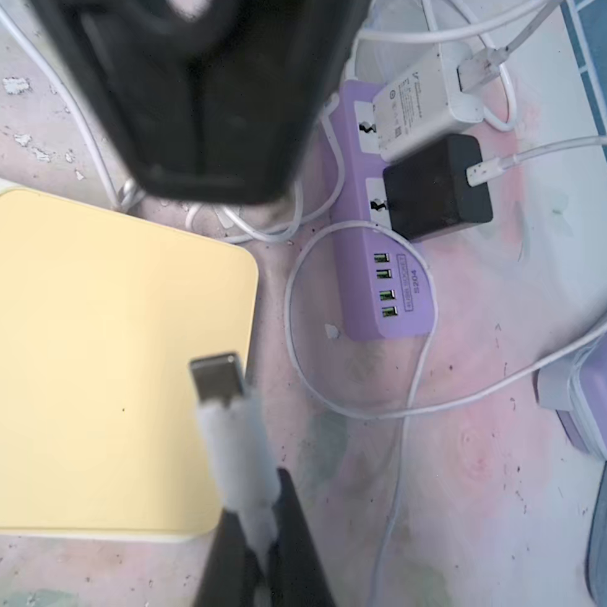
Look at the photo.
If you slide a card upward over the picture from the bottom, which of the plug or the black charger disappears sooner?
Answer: the plug
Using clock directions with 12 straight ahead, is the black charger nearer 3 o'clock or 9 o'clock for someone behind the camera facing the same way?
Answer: 3 o'clock
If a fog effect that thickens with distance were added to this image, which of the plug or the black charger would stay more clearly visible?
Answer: the plug
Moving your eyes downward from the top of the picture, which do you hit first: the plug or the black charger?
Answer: the black charger
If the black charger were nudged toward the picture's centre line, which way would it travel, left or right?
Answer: left
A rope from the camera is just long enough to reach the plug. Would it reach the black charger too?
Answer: no
